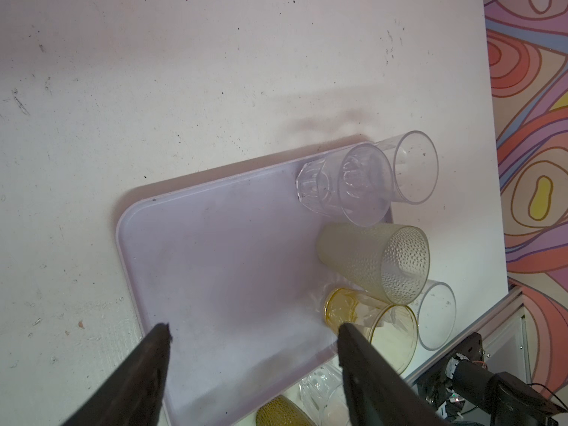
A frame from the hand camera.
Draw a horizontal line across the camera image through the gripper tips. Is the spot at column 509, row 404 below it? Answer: Yes.
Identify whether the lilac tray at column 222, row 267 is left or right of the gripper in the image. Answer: It's left for the lilac tray at column 222, row 267.
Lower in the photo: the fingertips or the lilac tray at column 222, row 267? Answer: The fingertips are lower in the photo.
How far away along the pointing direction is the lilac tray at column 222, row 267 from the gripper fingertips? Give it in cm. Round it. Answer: About 17 cm.
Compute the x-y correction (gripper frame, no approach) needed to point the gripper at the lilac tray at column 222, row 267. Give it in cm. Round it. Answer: Move the gripper 3 cm to the left and 12 cm down.
